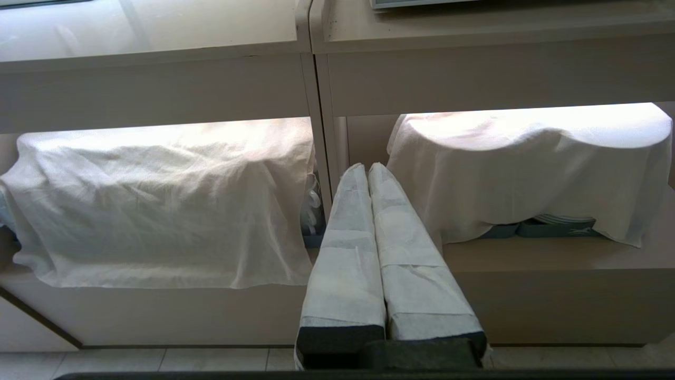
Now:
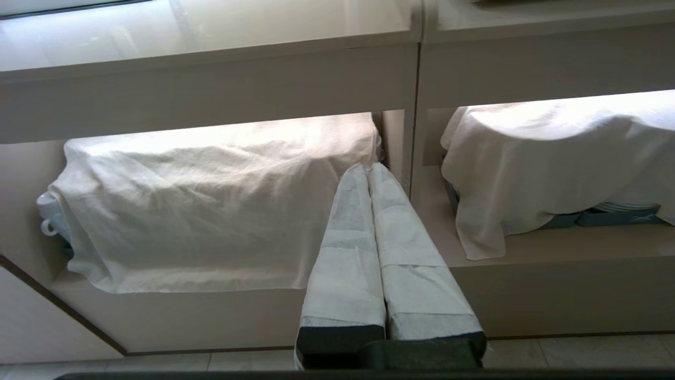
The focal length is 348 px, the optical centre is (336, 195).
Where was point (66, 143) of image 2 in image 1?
[19, 138]
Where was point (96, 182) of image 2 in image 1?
[43, 177]
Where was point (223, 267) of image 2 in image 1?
[165, 264]
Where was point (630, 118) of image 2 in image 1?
[560, 132]
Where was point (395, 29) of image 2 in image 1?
[285, 39]
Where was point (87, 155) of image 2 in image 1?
[36, 150]
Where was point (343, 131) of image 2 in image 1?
[286, 134]
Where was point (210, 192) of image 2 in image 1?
[152, 191]
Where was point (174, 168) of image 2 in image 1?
[120, 166]
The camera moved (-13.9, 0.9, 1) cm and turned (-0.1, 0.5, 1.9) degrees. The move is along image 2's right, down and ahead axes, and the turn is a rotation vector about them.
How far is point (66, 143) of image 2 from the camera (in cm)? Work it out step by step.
Match in image 1: (19, 138)
Lens distortion: small
Without the rotation = (19, 138) rotated by (0.1, -0.5, -1.9) degrees = (12, 148)
Shift in x = 12 − 66 = -54 px
Pixels from centre = 12 − 336 = -324 px
Depth = (focal length × move right − pixels from centre × move ahead) / shift = (348 × (-13.9) − (-324) × 1) / (-54) = (-4837.2 − (-324)) / (-54) = -4513.2 / (-54) = 83.6 cm
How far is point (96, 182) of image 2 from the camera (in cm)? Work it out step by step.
Match in image 1: (43, 177)
Lens distortion: small
Without the rotation = (43, 177) rotated by (0.1, -0.5, -1.9) degrees = (37, 186)
Shift in x = 37 − 96 = -59 px
Pixels from centre = 37 − 336 = -299 px
Depth = (focal length × move right − pixels from centre × move ahead) / shift = (348 × (-13.9) − (-299) × 1) / (-59) = (-4837.2 − (-299)) / (-59) = -4538.2 / (-59) = 76.9 cm
